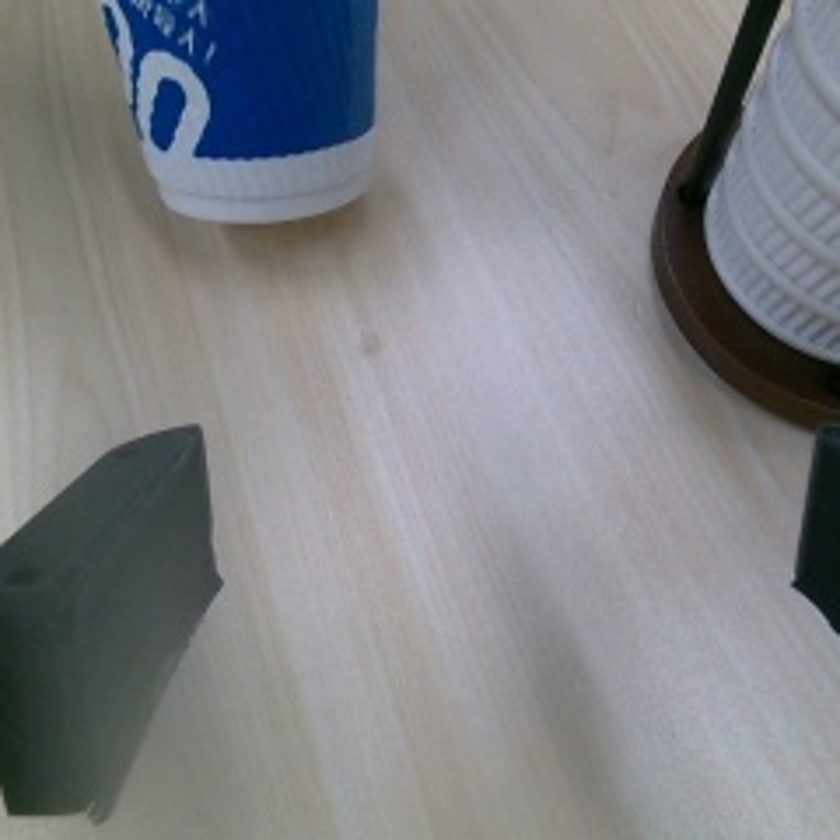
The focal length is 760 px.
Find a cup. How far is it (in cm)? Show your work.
Pixel: (250, 71)
Edges: (134, 112), (372, 112)
Size in the image = 372 − 134 = 238 px
Physical size ≈ 5.6 cm
Depth = focal length × physical size ÷ size in the image = 760 × 5.6 ÷ 238 = 17.9 cm
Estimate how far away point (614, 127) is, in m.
0.229
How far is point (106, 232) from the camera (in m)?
0.222
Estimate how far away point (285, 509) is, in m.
0.186
